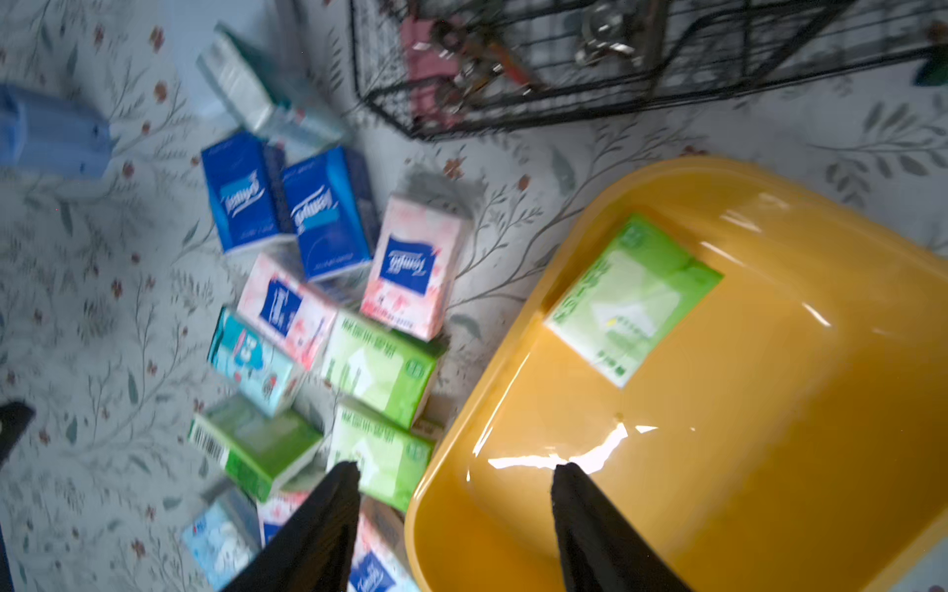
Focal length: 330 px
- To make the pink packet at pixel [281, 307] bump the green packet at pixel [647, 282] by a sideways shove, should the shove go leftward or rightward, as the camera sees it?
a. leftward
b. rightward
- b
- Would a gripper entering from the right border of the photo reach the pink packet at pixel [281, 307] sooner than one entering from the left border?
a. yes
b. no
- b
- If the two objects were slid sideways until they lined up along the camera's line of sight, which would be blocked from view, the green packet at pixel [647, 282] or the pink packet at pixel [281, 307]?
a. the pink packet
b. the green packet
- a
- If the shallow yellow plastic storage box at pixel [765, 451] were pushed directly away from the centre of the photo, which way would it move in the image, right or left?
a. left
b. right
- b
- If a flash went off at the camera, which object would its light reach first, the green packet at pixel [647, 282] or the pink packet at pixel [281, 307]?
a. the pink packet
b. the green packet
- b
